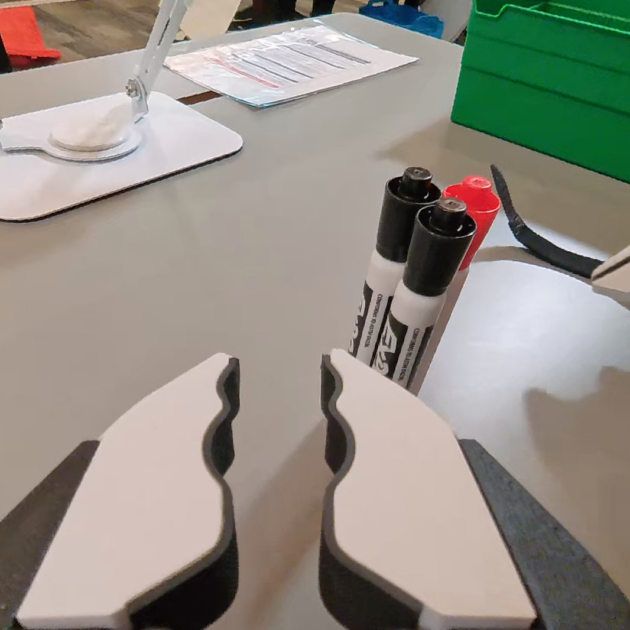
<question>what depth is the black strap at pixel (535, 240) at
In cm, please.</question>
<answer>36.0</answer>
<question>what depth is the grey tabletop at pixel (26, 375) at
In cm, please.</question>
<answer>23.2</answer>
<question>what depth is the spot at pixel (528, 20) at
In cm, please.</question>
<answer>46.0</answer>
<question>what depth is the laminated sheet at pixel (289, 62) at
In cm, please.</question>
<answer>64.6</answer>
<question>what depth is the white document stand at pixel (87, 154) at
In cm, please.</question>
<answer>39.9</answer>
<question>what depth is the spot at pixel (257, 280) at
In cm, please.</question>
<answer>31.3</answer>
<question>Depth comparison between the spot at pixel (629, 342) and the spot at pixel (422, 439): which is farther?</question>
<answer>spot at pixel (629, 342)</answer>
